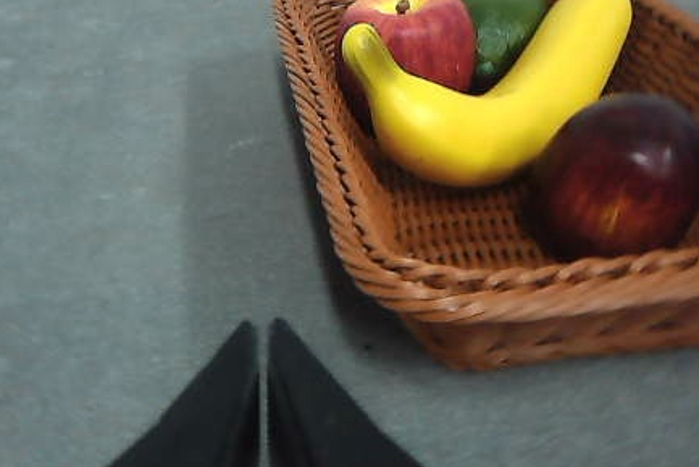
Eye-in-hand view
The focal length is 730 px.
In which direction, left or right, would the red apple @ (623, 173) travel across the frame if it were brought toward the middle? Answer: Left.
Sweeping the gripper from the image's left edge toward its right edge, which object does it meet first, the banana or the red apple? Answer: The banana.
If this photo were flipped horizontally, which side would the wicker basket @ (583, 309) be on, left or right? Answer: Left.
